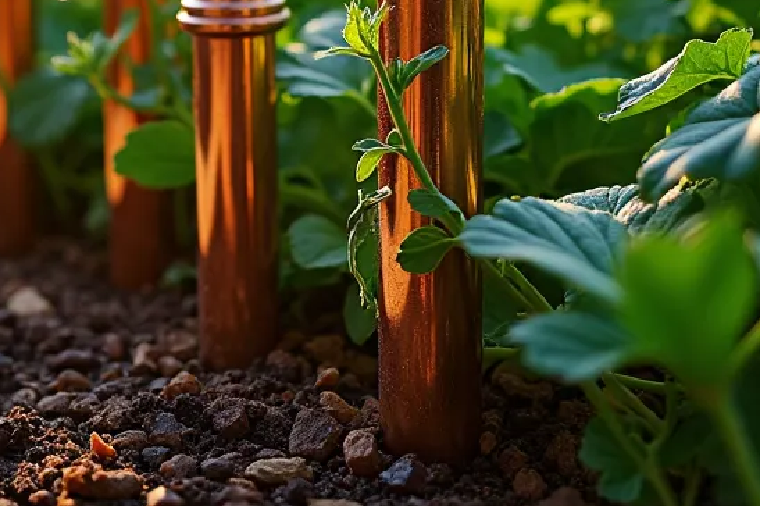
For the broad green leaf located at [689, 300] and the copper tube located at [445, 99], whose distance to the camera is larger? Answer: The copper tube.
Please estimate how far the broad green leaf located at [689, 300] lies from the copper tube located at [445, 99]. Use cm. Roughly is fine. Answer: 16 cm.
